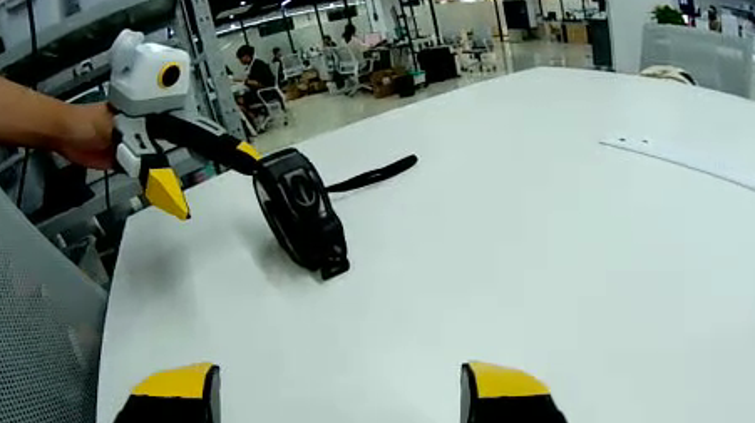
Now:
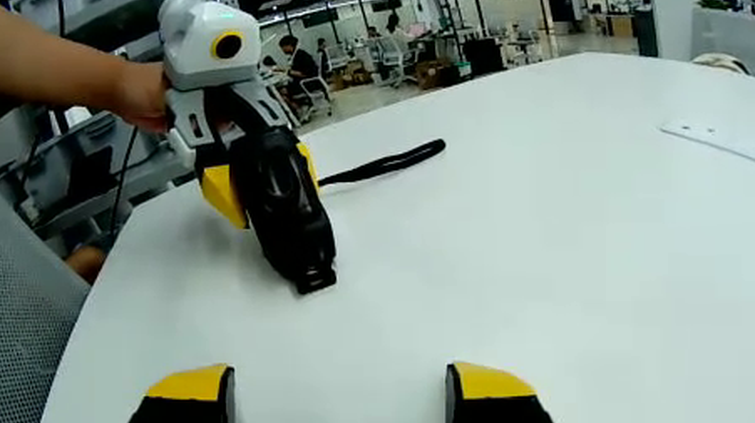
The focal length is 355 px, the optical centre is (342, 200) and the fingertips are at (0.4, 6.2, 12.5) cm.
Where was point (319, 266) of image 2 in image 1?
[336, 256]
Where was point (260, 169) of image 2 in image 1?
[289, 184]
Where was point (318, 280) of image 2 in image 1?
[335, 271]
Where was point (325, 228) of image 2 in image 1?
[338, 228]
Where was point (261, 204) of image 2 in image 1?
[290, 211]
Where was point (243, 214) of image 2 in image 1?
[271, 220]
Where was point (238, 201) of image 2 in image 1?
[266, 209]
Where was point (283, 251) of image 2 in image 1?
[306, 249]
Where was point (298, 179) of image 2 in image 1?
[318, 192]
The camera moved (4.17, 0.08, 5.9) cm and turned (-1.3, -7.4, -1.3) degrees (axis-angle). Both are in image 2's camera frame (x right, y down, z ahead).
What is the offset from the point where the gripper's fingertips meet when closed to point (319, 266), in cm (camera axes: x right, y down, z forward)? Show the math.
In image 1: (336, 256)
Lens distortion: small
With the camera's turn undone = (336, 256) rotated by (1.3, 7.4, 1.3) degrees = (381, 248)
Disparity in x = 381 - 319 = 62 px
Pixels from centre = 381 - 342 = 39 px
Depth = (focal length * move right - pixels from centre * move ahead) / disparity = (355 * 4.17 - 39 * 5.9) / 62 = (1480.35 - 230.1) / 62 = 1250.25 / 62 = 20.2 cm
Right of the camera = (x - centre x) * depth / focal length = (319 - 342) * 20.2 / 355 = -1.3 cm
Down from the camera = (y - centre y) * depth / focal length = (266 - 200) * 20.2 / 355 = 3.8 cm
Offset = (right, down, depth) - fingertips = (-1.3, 3.8, 20.2) - (0.4, 6.2, 12.5) = (-1.7, -2.4, 7.7) cm
Is that point where the fingertips would close? no
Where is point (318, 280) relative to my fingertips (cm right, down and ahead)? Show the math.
In image 1: (335, 271)
Lens distortion: small
With the camera's turn undone = (335, 271) rotated by (1.3, 7.4, 1.3) degrees = (379, 263)
Disparity in x = 379 - 318 = 61 px
Pixels from centre = 379 - 342 = 37 px
Depth = (focal length * move right - pixels from centre * move ahead) / disparity = (355 * 4.17 - 37 * 5.9) / 61 = (1480.35 - 218.3) / 61 = 1262.05 / 61 = 20.7 cm
Right of the camera = (x - centre x) * depth / focal length = (318 - 342) * 20.7 / 355 = -1.4 cm
Down from the camera = (y - centre y) * depth / focal length = (280 - 200) * 20.7 / 355 = 4.7 cm
Offset = (right, down, depth) - fingertips = (-1.4, 4.7, 20.7) - (0.4, 6.2, 12.5) = (-1.8, -1.5, 8.2) cm
Is that point where the fingertips would close? no
